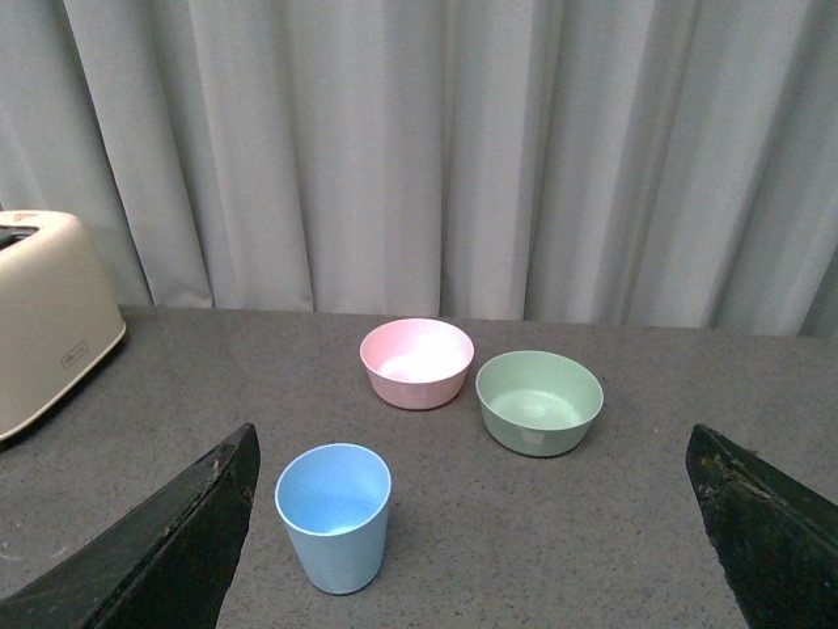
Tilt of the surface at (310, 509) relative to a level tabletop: 78 degrees
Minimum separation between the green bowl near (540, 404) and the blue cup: 13.4cm
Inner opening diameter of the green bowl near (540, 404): 10.9cm
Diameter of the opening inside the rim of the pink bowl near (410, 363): 11.1cm
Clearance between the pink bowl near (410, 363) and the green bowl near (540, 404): 1.2cm
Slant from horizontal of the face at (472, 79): 90 degrees
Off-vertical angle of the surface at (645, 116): 0 degrees
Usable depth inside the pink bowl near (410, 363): 4.4cm
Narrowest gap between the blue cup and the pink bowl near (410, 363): 13.4cm
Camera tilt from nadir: 60 degrees
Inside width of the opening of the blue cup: 7.2cm
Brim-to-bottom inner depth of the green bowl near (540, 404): 4.3cm
